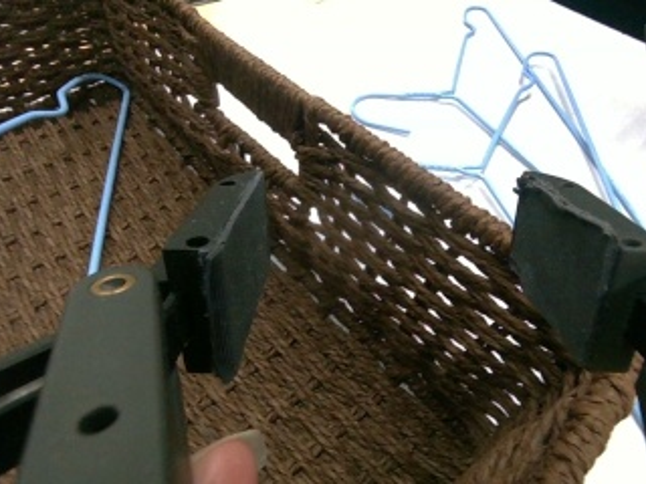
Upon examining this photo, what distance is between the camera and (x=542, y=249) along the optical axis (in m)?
0.098

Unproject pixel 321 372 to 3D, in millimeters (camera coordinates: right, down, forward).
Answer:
(0, 66, 222)

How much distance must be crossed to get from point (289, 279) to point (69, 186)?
15.8 cm

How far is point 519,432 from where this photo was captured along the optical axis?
13.1 cm

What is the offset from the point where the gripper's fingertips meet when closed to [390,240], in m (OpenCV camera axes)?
(0.013, 0.004, 0.071)

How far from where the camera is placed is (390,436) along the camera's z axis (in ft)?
0.662

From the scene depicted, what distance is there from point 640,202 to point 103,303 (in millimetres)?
376

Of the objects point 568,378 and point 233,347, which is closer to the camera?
point 233,347

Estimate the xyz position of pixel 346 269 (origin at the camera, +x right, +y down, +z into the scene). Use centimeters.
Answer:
(1.2, 1.3, 20.8)

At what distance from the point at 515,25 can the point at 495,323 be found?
48.8 centimetres

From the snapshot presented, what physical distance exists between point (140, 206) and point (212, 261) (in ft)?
0.755

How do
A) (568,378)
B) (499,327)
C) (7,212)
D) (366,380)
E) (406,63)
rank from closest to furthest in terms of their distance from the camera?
(568,378) → (499,327) → (366,380) → (7,212) → (406,63)

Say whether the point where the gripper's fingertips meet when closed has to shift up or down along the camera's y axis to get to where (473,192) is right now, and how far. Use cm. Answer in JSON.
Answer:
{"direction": "up", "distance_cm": 3.2}

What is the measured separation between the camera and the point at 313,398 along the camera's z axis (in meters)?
0.213

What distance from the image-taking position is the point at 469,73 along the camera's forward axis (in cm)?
42.5

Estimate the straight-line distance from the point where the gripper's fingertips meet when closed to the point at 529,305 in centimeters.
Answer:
6.4

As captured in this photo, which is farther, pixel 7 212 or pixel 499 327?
pixel 7 212

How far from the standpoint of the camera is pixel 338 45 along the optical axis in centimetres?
44.1

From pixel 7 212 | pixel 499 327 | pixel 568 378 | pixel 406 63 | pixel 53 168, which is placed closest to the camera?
pixel 568 378

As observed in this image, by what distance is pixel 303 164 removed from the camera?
203 millimetres

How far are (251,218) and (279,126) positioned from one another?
0.115 meters

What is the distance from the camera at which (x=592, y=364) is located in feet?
0.267

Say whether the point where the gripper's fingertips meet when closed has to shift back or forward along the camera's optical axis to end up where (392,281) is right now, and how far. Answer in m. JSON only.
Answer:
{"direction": "forward", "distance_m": 0.079}

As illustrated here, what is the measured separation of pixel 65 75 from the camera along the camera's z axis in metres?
0.338

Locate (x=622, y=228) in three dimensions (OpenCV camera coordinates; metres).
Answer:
(0.056, -0.002, 0.077)
